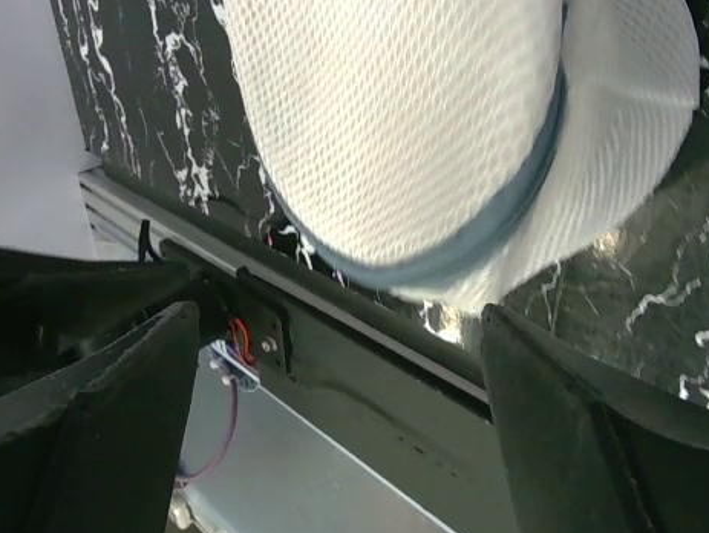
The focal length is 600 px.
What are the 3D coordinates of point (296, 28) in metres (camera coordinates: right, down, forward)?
(-0.020, -0.081, 0.200)

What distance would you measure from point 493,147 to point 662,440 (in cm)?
10.2

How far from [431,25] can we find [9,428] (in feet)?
0.440

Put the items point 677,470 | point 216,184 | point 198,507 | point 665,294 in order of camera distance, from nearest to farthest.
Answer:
point 677,470, point 665,294, point 216,184, point 198,507

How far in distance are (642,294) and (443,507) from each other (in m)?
0.247

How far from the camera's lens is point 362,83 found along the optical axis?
0.184 m

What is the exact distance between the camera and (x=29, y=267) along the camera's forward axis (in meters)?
0.249

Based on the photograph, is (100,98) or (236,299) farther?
(100,98)

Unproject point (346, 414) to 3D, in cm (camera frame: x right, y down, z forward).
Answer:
(-0.7, 11.9, 49.2)

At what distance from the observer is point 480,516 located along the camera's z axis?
1.374 ft

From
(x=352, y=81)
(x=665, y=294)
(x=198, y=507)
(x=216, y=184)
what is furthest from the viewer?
(x=198, y=507)

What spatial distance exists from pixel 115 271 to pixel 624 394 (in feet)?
0.719

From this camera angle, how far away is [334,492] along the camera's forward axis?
0.563 meters

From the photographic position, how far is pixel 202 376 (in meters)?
0.691

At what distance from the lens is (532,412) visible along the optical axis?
11.3 centimetres

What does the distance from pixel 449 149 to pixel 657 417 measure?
0.335 ft

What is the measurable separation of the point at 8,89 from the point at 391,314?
0.514 m

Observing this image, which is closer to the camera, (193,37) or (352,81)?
(352,81)

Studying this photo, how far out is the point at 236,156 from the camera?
0.468m

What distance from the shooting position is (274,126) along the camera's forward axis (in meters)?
0.228

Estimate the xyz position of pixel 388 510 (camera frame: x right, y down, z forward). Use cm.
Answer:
(2.8, 20.3, 50.7)

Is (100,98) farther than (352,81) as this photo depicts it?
Yes

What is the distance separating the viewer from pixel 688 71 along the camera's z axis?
207mm
